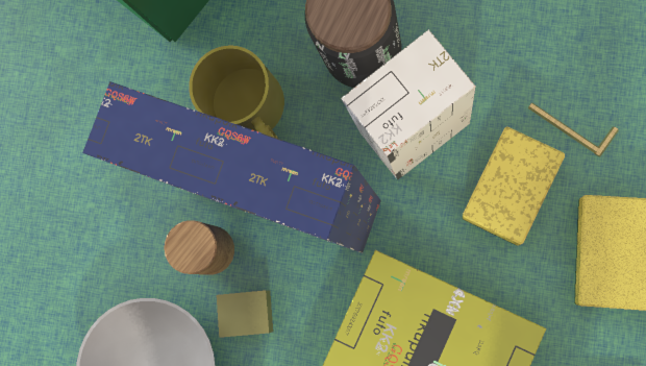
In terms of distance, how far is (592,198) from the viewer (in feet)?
2.781

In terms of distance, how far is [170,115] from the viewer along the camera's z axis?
2.160ft

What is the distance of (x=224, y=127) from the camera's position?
652 mm

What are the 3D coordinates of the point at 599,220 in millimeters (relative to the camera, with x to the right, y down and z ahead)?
(265, 36, 844)

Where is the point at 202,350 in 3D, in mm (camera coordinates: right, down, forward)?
(-120, 167, 895)

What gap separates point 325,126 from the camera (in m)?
0.924

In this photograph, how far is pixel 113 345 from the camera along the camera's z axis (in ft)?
2.998

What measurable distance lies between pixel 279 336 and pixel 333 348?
0.087 metres

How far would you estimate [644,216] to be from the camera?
33.04 inches

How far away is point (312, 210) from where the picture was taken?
2.088ft

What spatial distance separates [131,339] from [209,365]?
95mm

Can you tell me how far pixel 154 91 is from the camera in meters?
0.953

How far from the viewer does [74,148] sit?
0.958 m

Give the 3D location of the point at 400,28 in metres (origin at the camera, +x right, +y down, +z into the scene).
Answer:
(0.081, -0.161, 0.925)
